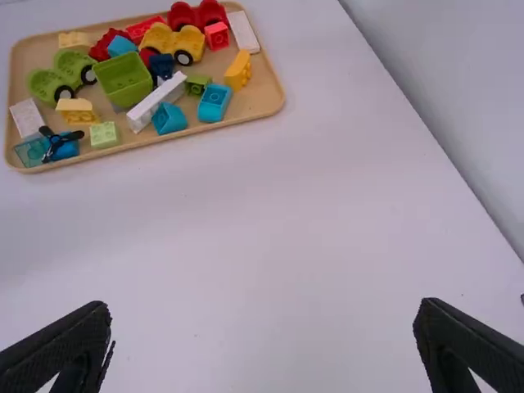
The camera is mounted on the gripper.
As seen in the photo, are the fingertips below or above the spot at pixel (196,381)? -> above
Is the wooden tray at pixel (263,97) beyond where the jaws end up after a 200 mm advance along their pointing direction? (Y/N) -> Y
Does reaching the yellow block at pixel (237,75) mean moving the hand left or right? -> left
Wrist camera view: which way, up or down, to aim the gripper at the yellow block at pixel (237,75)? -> up
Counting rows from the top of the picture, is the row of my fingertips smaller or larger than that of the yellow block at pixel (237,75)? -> larger
